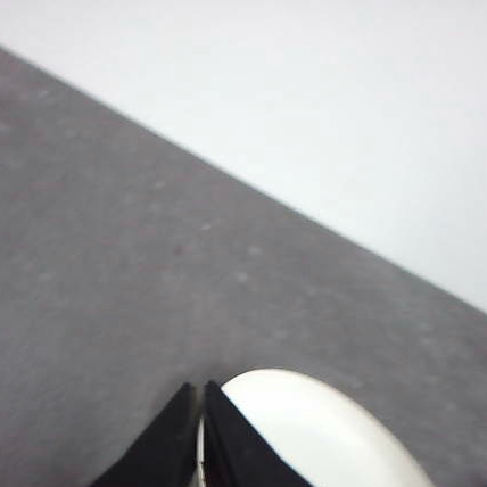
Straight-line range from the fingertips to the white plate at 329,461: 11.7 inches.
